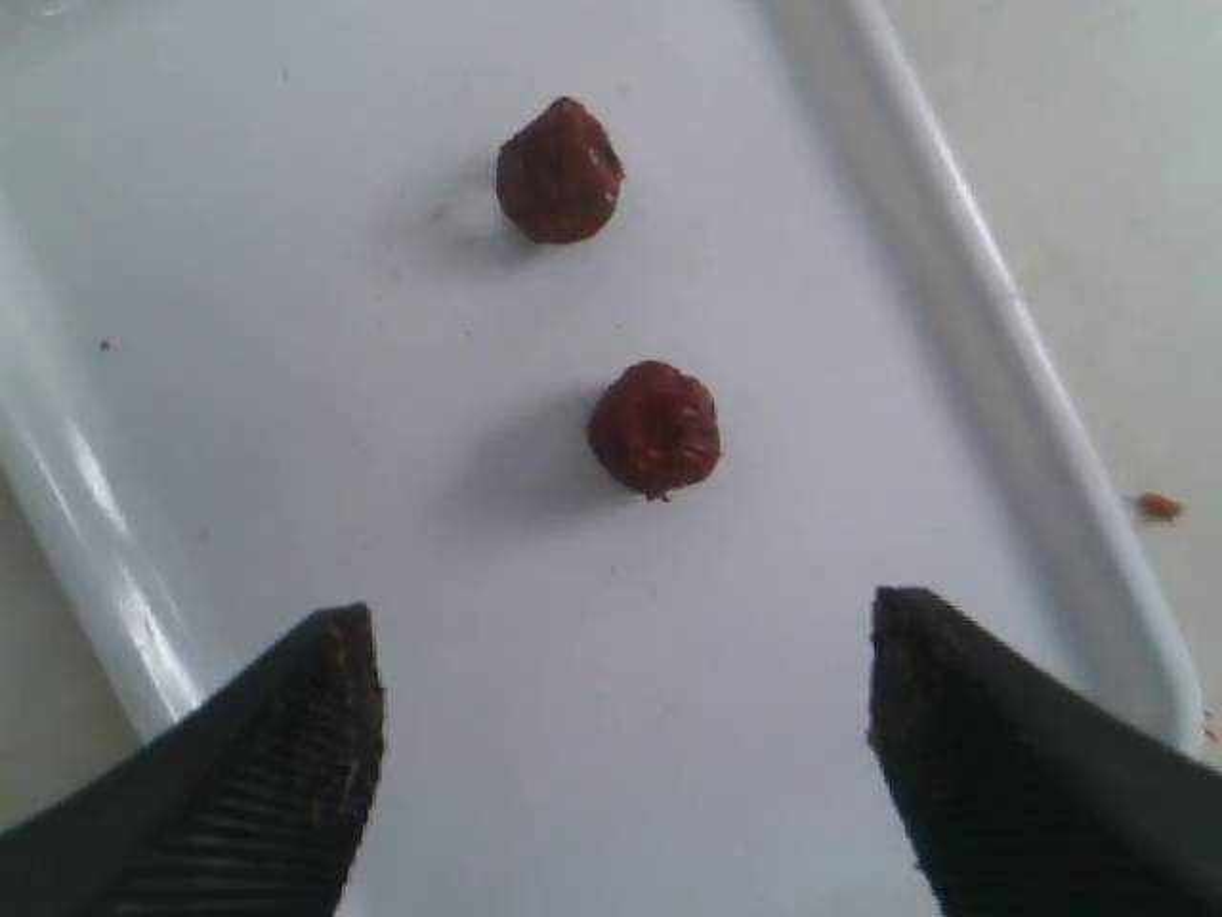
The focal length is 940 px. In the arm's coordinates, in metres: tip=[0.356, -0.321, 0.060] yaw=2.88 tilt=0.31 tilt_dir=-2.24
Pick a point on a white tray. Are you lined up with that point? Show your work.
White tray: pixel (333, 405)
Where the gripper would land: (569, 539)
Offset right in the picture ~ -0.048 m
Offset up in the picture ~ 0.028 m
Picture right, in the arm's axes = (cos(yaw), sin(yaw)) = (cos(2.88), sin(2.88)) = (-0.966, 0.259)
Picture up, in the arm's axes = (-sin(yaw), cos(yaw)) = (-0.259, -0.966)
Move = offset right * picture right + offset up * picture up = -0.048 * (-0.966, 0.259) + 0.028 * (-0.259, -0.966) = (0.039, -0.039) m
Goal = tip + move = (0.356, -0.321) + (0.039, -0.039) = (0.395, -0.360) m
Distance to move = sqrt(0.039**2 + (-0.039)**2) = 0.055 m
Lined up (within 0.02 m)? 0.055 >= 0.02, so no
